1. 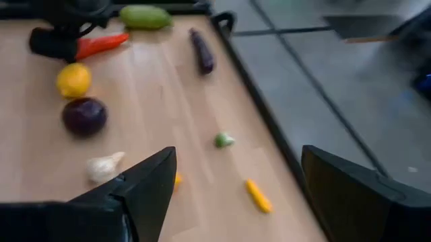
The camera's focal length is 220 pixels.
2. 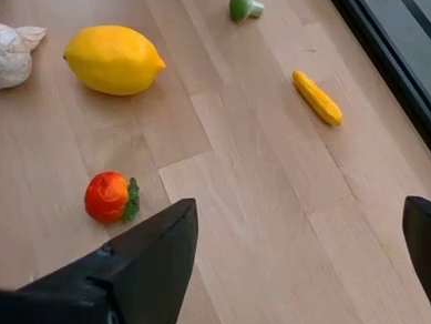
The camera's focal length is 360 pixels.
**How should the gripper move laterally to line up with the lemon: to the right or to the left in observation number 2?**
left

